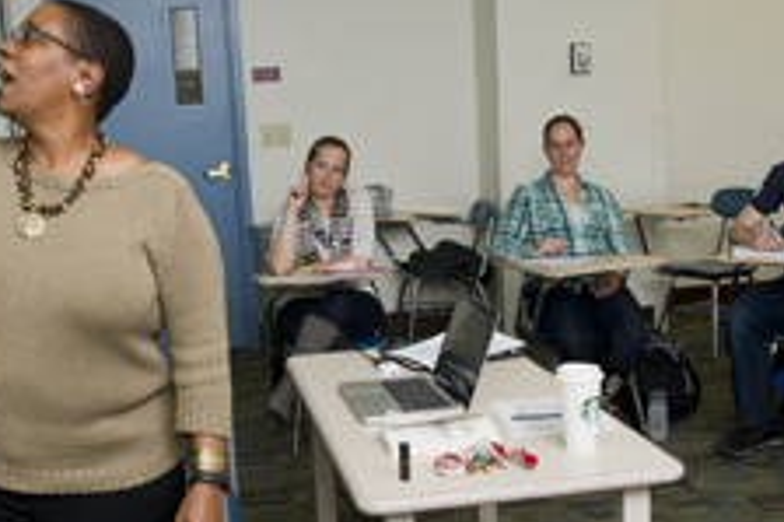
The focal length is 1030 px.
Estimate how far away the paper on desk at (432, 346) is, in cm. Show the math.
Edges: (388, 360), (519, 338)
True span: about 33.4 cm
Span in pixels = sqrt((519 - 388)^2 + (360 - 338)^2) = 133 px
Depth = focal length * true span / span in pixels = 1030 * 33.4 / 133 = 258.7 cm
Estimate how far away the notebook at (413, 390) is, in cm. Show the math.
Edges: (353, 414), (494, 312)
True span: about 38.5 cm
Span in pixels = sqrt((494 - 353)^2 + (414 - 312)^2) = 174 px
Depth = focal length * true span / span in pixels = 1030 * 38.5 / 174 = 227.9 cm
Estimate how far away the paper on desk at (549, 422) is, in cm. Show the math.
Edges: (497, 424), (611, 415)
True span: about 23.4 cm
Span in pixels = sqrt((611 - 497)^2 + (424 - 415)^2) = 114 px
Depth = focal length * true span / span in pixels = 1030 * 23.4 / 114 = 211.4 cm
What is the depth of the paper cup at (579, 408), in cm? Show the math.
Edges: (579, 361), (579, 455)
True span: about 17.7 cm
Span in pixels = 455 - 361 = 94 px
Depth = focal length * true span / span in pixels = 1030 * 17.7 / 94 = 193.9 cm
